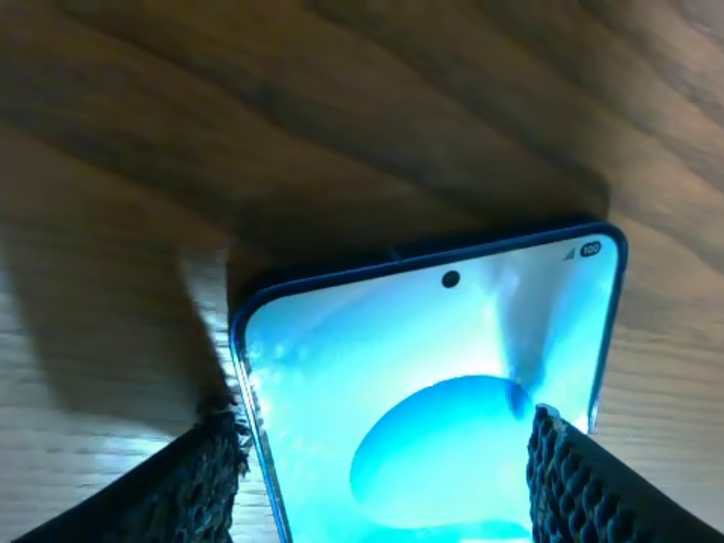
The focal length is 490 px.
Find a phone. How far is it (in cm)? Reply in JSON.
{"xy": [403, 353], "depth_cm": 9.1}
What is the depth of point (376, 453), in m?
0.099
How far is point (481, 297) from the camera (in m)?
0.091
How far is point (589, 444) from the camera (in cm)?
8.1
